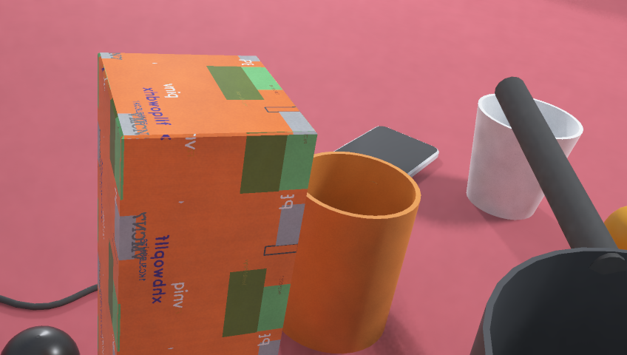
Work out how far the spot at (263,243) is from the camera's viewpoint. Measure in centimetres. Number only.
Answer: 24.1
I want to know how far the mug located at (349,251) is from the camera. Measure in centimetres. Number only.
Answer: 37.5
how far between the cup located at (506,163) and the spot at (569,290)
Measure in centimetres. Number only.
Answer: 21.9
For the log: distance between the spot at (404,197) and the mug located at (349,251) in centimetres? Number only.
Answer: 6.2
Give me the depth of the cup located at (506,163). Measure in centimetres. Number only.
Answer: 56.0
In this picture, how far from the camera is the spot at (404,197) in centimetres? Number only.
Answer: 41.6
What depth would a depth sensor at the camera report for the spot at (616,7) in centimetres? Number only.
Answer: 149.1
